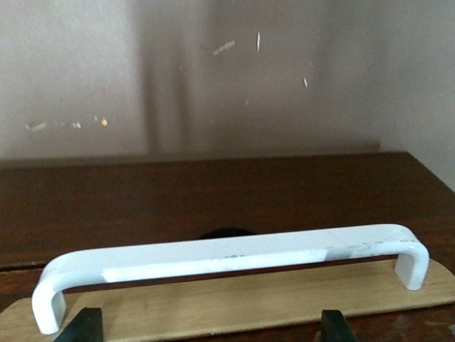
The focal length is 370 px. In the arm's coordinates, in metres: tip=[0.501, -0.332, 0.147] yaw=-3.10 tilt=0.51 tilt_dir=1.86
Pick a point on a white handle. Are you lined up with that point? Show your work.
White handle: pixel (274, 250)
Spot straight below the gripper: (211, 319)
Gap right in the image ≈ 0.027 m
Gap up in the image ≈ 0.033 m
Image right, in the arm's axes = (cos(yaw), sin(yaw)) = (cos(-3.10), sin(-3.10)) = (-0.999, -0.042)
Image up, in the arm's axes = (-sin(yaw), cos(yaw)) = (0.042, -0.999)
Move = gap right × image right + gap up × image up = 0.027 × (-0.999, -0.042) + 0.033 × (0.042, -0.999) = (-0.026, -0.034) m
Target = tip + move = (0.501, -0.332) + (-0.026, -0.034) = (0.475, -0.366) m
Length of the move = √((-0.026)² + (-0.034)²) = 0.043 m
Lined up (within 0.02 m)? 0.043 ≥ 0.02, so no
